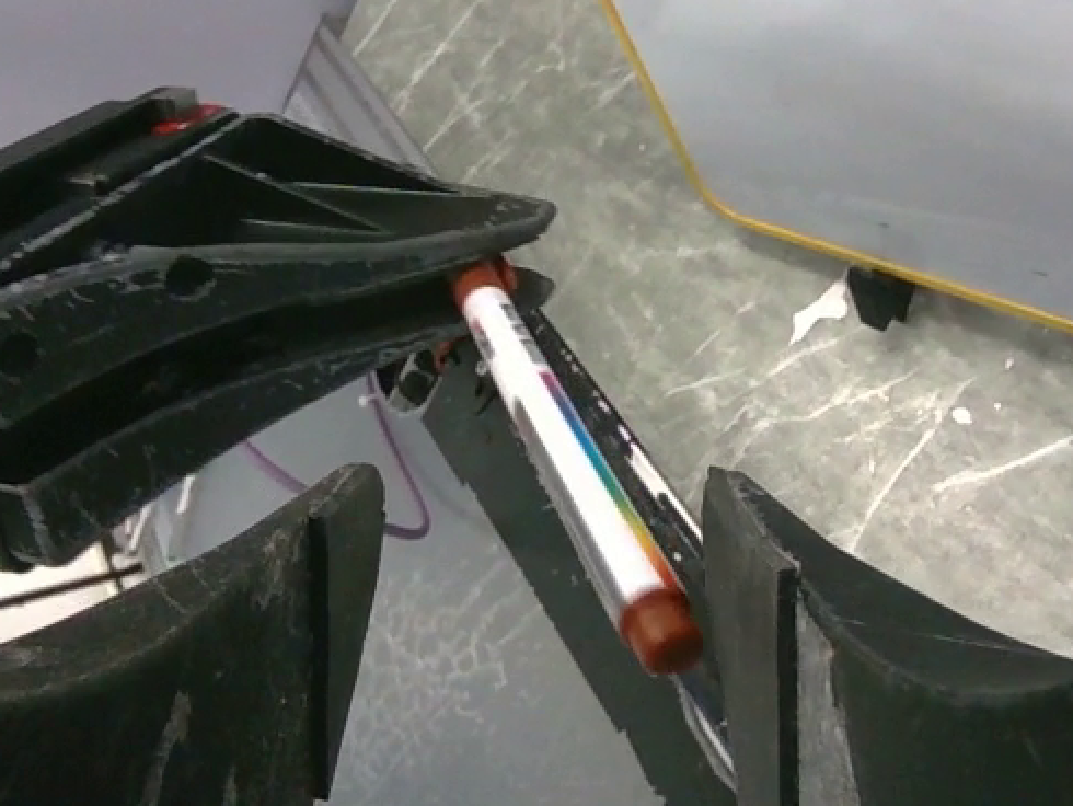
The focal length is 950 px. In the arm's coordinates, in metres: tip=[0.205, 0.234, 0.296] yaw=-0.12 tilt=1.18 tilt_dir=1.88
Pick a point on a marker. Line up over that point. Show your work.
Marker: at (622, 561)
Spot straight below the gripper: (557, 474)
Error right in the picture: about 0.020 m
Error up in the picture: about -0.012 m
Picture right, in the arm's axes = (cos(yaw), sin(yaw)) = (cos(-0.12), sin(-0.12)) = (0.993, -0.120)
Picture up, in the arm's axes = (-sin(yaw), cos(yaw)) = (0.120, 0.993)
Move = error right * picture right + error up * picture up = 0.020 * (0.993, -0.120) + (-0.012) * (0.120, 0.993) = (0.018, -0.014) m
New position = tip + move = (0.205, 0.234) + (0.018, -0.014) = (0.223, 0.220) m
Distance to move = sqrt(0.018^2 + (-0.014)^2) = 0.023 m
Already lined up (within 0.02 m)? 0.023 >= 0.02, so no
